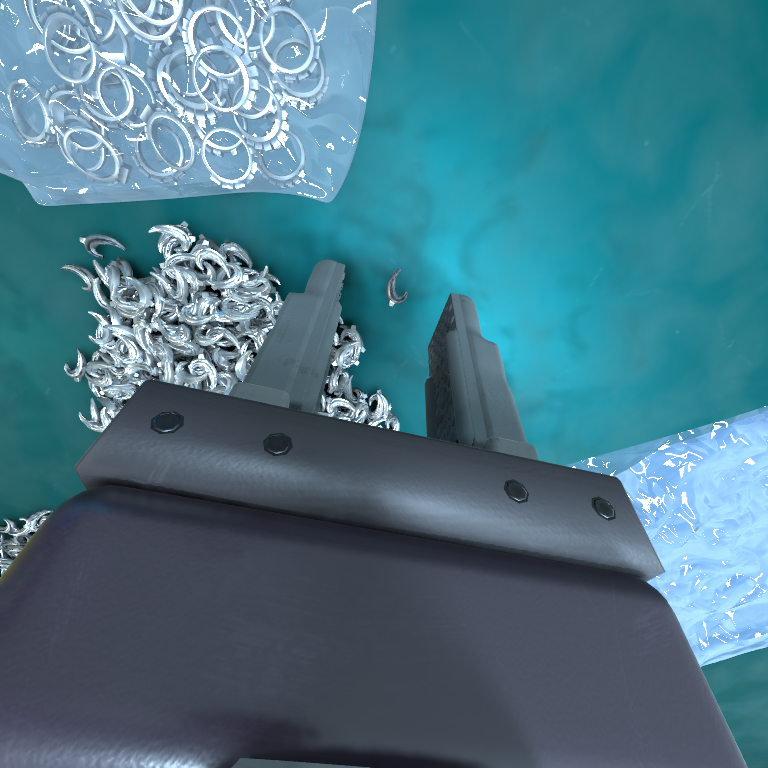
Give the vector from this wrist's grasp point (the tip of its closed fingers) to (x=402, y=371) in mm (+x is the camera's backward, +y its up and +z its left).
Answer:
(-57, -24, -8)

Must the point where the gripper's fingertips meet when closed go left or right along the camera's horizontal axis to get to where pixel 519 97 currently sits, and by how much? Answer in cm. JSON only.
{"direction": "right", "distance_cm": 5.5}

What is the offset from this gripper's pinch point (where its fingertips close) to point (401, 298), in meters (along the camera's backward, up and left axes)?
(-0.037, 0.013, -0.007)

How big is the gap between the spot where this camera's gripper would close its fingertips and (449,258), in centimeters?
5.5

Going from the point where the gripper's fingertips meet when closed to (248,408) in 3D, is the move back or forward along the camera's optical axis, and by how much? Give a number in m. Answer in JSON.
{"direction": "back", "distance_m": 0.085}

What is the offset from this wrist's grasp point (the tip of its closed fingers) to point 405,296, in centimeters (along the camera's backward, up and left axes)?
(-3.8, 1.4, -0.9)

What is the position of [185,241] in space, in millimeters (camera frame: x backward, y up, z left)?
(-169, 65, 91)

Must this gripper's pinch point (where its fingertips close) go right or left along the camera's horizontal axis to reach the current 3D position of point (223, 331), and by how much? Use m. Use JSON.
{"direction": "left", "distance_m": 0.078}

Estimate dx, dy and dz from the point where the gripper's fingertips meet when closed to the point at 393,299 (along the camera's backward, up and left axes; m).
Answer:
(-0.036, 0.012, -0.002)

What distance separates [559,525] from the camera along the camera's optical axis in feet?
0.209

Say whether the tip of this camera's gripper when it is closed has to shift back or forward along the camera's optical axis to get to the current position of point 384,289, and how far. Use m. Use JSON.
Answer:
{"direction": "forward", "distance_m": 0.038}

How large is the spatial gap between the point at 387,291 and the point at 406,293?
10 millimetres

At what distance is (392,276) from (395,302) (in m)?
0.013

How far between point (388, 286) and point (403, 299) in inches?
0.41

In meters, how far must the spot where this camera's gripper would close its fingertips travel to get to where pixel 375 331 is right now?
0.048

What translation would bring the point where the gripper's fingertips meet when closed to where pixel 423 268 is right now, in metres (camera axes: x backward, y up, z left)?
(-0.034, 0.027, -0.017)

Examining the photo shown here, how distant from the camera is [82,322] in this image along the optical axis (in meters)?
0.192

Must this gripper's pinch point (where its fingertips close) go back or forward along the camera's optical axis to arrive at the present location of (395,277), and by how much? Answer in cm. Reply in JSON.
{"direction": "forward", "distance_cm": 3.3}

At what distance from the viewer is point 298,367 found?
90 millimetres

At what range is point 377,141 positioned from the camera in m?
0.162
